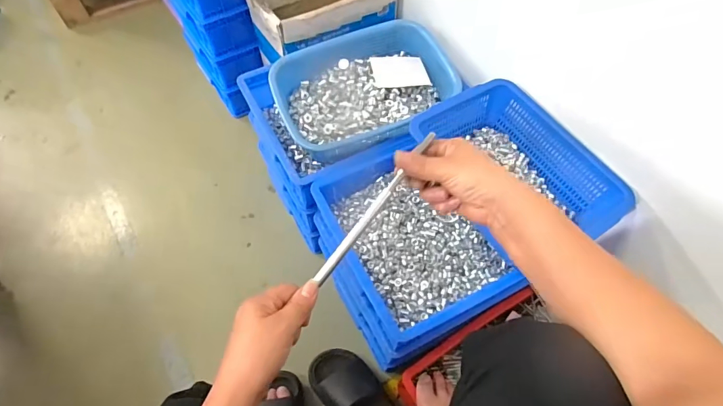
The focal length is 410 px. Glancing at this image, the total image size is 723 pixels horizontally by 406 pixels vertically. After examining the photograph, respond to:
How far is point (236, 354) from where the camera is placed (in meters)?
0.352

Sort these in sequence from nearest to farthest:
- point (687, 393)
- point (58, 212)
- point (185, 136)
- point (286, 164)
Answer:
point (687, 393), point (286, 164), point (58, 212), point (185, 136)

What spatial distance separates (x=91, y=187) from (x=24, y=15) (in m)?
0.811

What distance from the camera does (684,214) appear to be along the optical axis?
23.38 inches

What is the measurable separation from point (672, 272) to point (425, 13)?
673 millimetres

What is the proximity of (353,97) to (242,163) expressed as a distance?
43.8 centimetres

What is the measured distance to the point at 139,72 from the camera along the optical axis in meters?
1.272

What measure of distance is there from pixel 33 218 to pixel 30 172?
159 millimetres

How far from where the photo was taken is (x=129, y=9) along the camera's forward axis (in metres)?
1.413

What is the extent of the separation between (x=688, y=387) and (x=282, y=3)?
101.6cm

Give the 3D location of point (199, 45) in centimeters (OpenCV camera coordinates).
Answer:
(-41.5, -40.3, 104.8)

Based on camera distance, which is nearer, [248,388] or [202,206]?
[248,388]

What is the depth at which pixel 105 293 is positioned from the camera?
911 millimetres

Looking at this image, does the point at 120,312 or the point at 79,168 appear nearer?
the point at 120,312

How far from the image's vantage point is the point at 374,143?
78.0 cm

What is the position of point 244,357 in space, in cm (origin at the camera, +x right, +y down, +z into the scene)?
(-10.0, 13.2, 34.8)

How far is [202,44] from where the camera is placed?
1040mm

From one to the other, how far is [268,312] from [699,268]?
0.625 m

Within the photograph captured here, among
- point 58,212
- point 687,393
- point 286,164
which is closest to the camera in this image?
point 687,393

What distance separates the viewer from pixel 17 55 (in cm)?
131.4

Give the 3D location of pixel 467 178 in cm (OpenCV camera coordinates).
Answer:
(10.1, -2.3, 39.2)

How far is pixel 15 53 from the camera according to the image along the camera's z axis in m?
1.319

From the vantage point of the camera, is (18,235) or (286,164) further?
(18,235)
